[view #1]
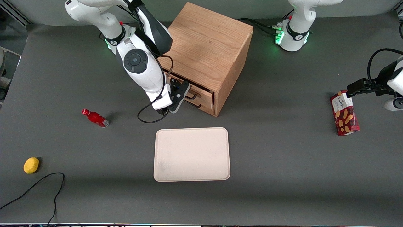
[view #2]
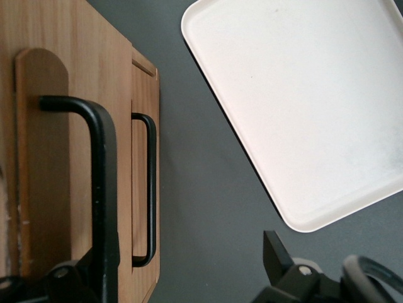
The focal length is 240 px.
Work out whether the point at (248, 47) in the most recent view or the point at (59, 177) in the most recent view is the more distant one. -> The point at (248, 47) in the most recent view.
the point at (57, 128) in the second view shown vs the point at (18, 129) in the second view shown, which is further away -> The point at (57, 128) in the second view shown.
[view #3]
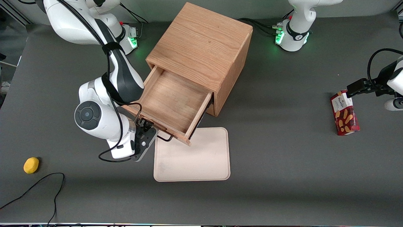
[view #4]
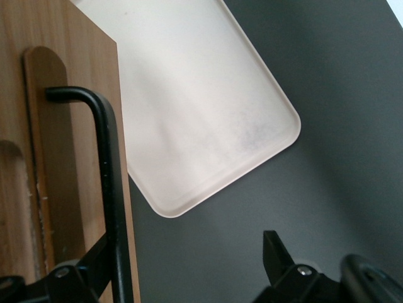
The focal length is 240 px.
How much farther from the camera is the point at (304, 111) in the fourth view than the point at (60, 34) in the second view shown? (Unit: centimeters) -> 22.1 centimeters.
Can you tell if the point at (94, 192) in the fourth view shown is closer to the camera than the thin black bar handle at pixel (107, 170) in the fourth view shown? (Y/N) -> N.
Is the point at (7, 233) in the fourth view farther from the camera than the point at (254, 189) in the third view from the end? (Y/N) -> N.
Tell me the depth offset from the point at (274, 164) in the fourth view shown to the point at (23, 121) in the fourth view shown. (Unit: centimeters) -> About -25.8 centimeters.
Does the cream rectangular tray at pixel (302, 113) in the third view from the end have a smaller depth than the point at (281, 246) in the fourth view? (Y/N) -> N.
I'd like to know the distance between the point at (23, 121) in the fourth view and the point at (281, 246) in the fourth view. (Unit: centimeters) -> About 14.1 centimeters.
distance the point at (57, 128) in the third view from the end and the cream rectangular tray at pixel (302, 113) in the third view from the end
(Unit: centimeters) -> About 32.0 centimeters.
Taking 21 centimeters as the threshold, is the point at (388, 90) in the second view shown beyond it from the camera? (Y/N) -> Y.
